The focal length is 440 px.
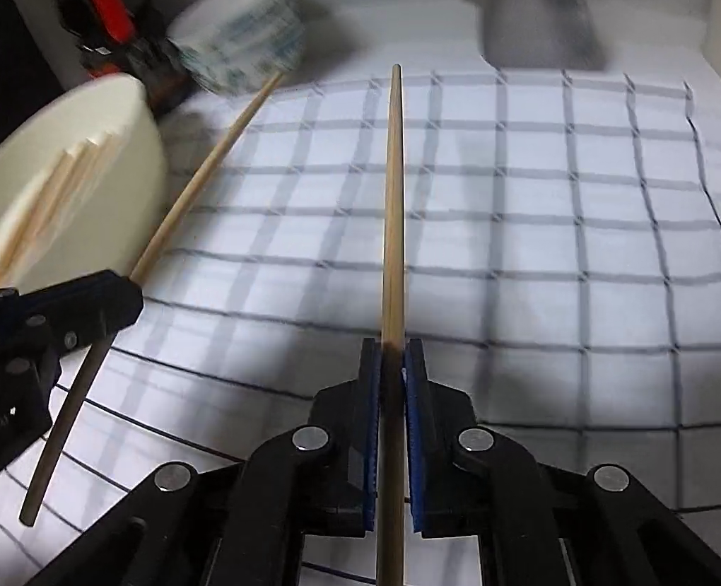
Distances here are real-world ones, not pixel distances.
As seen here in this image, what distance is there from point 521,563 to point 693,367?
6.65 inches

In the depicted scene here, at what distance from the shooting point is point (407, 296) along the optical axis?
0.222m

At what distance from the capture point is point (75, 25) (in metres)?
0.305

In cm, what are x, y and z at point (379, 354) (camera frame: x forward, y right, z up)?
(11.9, 0.5, -1.7)

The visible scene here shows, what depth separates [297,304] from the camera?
0.234m

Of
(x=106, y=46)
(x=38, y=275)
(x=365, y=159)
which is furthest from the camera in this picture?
(x=106, y=46)

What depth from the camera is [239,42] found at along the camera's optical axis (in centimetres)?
30.1

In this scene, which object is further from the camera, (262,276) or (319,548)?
(262,276)

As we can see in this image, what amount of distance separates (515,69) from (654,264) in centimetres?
16.9

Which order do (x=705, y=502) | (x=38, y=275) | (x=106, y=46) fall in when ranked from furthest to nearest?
1. (x=106, y=46)
2. (x=38, y=275)
3. (x=705, y=502)

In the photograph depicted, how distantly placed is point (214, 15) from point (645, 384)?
44.1cm

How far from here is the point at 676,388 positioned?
15.6cm

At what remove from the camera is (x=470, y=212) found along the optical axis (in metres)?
0.241

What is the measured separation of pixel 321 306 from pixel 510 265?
0.101 metres

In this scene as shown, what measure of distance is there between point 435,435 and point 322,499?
2.7 centimetres

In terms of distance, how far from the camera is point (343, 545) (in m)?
0.161

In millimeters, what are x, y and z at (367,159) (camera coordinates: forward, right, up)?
(284, 4, 90)

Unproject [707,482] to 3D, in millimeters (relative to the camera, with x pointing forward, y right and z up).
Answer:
(129, 146, -87)

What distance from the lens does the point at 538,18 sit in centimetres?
25.3

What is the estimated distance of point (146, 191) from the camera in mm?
276

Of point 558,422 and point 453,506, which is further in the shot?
point 558,422

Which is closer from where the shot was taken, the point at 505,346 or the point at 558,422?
the point at 558,422

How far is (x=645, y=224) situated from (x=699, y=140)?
0.301ft
